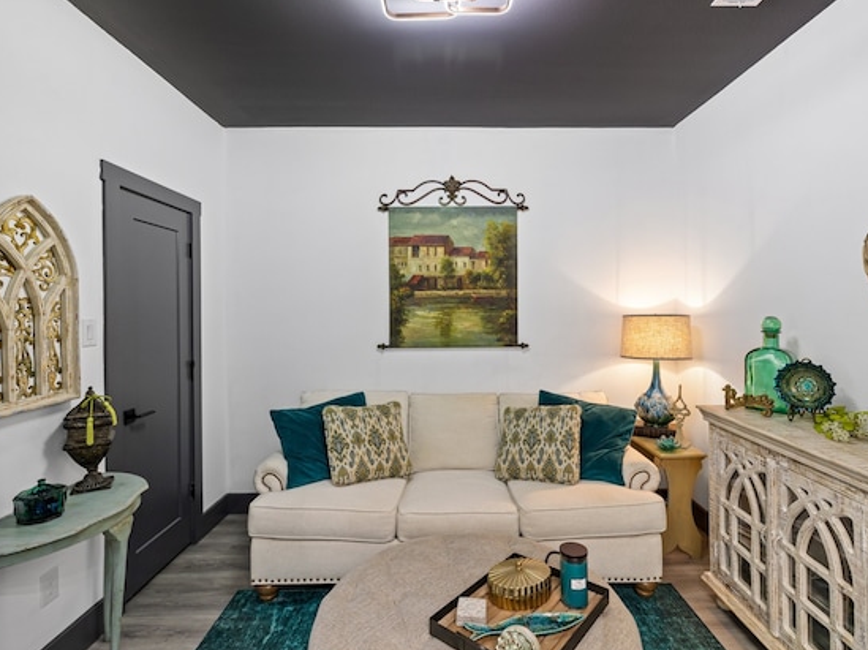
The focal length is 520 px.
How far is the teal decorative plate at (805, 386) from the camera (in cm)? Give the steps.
Opposite edges: (791, 362), (791, 420)
True size: about 24.5 cm
Apparent size = 420 - 362 = 58 px
Depth = focal length * true size / apparent size = 520 * 24.5 / 58 = 219.7 cm
